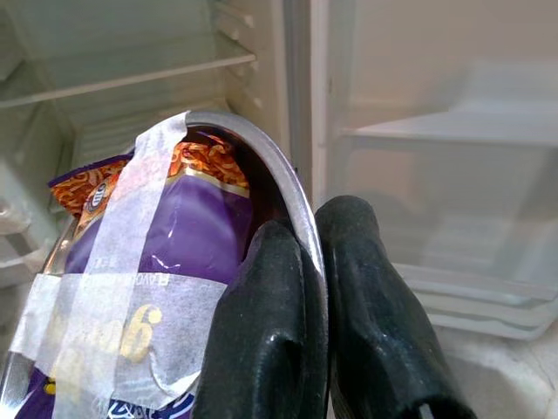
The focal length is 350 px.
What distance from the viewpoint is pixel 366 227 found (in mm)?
77

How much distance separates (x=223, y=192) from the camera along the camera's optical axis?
0.12 meters

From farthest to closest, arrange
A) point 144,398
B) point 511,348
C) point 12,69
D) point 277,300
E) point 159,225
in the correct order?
1. point 511,348
2. point 12,69
3. point 159,225
4. point 144,398
5. point 277,300

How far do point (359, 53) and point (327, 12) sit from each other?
55 millimetres

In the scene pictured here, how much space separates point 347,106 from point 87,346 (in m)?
0.37

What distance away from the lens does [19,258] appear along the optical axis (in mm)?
500

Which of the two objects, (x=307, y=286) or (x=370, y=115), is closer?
(x=307, y=286)

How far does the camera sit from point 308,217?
0.08m

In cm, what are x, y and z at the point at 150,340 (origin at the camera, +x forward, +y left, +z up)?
(9.7, 3.5, -3.8)

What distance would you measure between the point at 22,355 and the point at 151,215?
0.282 feet

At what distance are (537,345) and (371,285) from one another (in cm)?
92.0

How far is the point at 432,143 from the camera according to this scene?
1.359 feet

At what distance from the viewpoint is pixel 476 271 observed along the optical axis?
53.1 cm

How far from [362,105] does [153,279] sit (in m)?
0.36

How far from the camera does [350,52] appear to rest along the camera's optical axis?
0.37m

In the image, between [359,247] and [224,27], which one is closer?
[359,247]

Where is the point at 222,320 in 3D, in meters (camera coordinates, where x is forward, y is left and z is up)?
(0.063, 0.010, -0.021)

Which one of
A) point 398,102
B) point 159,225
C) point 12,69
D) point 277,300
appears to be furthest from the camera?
point 12,69

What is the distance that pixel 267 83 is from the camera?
0.52 m

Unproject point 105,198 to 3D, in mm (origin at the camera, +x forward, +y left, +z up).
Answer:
(139, 68, 3)

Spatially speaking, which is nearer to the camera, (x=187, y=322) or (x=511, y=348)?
(x=187, y=322)

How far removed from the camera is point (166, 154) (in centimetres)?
12.9

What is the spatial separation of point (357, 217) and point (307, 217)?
0.47 inches
